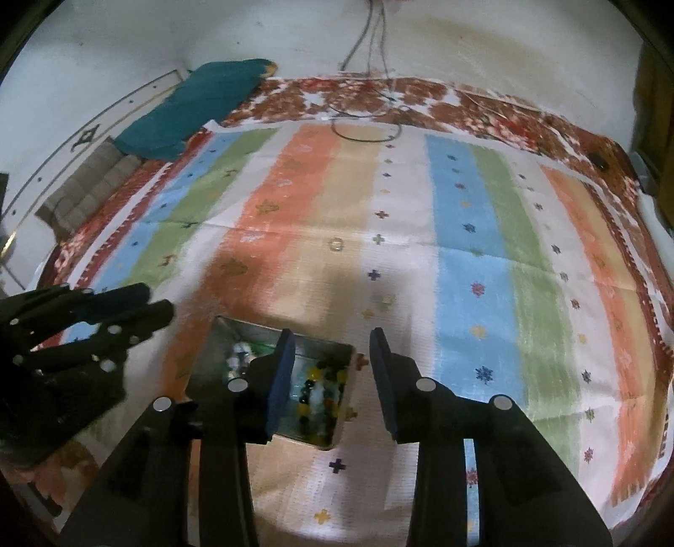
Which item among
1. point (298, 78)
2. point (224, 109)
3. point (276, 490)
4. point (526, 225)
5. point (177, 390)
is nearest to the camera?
point (276, 490)

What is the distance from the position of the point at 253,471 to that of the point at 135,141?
0.95 m

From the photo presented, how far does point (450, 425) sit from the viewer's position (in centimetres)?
6.0

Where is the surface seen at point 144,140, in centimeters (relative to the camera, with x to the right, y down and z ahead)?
(-62.8, -44.2, 58.6)

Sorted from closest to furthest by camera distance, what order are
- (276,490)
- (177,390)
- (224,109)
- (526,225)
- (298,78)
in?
(276,490) < (177,390) < (526,225) < (224,109) < (298,78)

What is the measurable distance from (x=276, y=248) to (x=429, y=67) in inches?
34.79

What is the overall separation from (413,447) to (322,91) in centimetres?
96.5

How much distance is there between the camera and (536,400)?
20.8 cm

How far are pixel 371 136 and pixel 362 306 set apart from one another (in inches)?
17.43

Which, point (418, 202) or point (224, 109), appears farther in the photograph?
point (224, 109)

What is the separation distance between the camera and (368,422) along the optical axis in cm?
22.6

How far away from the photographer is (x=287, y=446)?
21.3 centimetres

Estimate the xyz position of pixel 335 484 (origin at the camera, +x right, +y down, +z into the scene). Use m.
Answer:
(0.000, 0.197, 0.186)

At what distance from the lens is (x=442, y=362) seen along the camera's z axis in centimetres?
25.3

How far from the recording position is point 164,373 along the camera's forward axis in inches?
9.88

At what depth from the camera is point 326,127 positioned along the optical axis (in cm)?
58.9

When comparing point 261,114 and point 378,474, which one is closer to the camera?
point 378,474

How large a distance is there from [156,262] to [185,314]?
0.15 m

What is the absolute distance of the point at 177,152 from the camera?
0.59 meters

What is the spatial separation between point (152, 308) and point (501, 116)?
3.175 feet

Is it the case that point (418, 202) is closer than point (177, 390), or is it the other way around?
point (177, 390)

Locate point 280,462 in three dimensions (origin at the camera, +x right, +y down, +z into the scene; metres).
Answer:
(-0.054, 0.183, 0.201)

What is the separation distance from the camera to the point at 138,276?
352 mm
